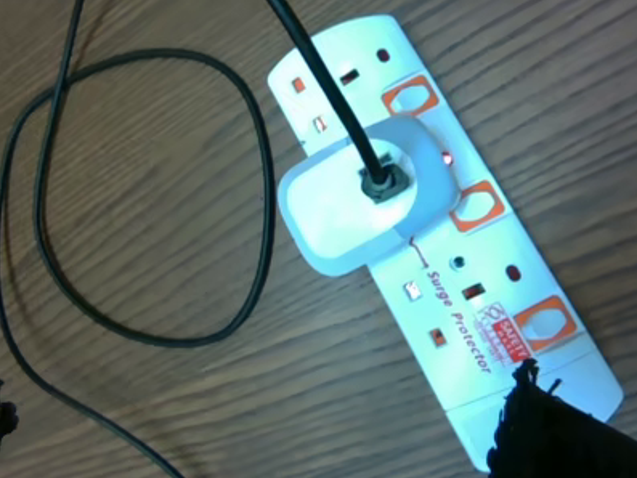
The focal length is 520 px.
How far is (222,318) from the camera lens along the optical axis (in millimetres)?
292

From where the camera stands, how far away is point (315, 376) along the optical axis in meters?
0.28

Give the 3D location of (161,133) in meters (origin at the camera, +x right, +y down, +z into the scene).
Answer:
(-0.094, -0.063, 0.300)

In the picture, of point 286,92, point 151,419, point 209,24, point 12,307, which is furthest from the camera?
point 12,307

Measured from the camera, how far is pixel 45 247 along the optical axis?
1.073 ft

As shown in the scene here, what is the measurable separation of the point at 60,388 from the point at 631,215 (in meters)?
0.33

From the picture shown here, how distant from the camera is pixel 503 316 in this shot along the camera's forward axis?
0.23 meters

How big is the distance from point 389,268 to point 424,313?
2.4cm

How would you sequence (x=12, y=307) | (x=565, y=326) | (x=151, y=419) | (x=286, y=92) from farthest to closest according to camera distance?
(x=12, y=307) > (x=151, y=419) > (x=286, y=92) > (x=565, y=326)

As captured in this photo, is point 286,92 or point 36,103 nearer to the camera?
point 286,92

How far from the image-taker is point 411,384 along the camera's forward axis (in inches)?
10.38

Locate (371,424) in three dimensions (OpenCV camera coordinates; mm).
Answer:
(26, 93, 270)

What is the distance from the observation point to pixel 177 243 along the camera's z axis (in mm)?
300

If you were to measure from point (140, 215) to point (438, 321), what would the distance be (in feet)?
0.60

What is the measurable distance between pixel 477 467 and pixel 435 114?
0.15 metres

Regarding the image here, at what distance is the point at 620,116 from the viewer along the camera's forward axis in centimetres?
23.4

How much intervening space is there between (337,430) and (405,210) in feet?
0.44

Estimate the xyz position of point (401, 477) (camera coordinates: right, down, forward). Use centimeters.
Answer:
(4.0, 11.7, 26.7)

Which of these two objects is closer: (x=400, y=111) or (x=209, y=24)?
(x=400, y=111)

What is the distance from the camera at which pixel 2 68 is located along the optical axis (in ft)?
1.10

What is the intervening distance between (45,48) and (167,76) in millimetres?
102

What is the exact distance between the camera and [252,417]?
0.29 meters

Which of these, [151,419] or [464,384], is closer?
[464,384]
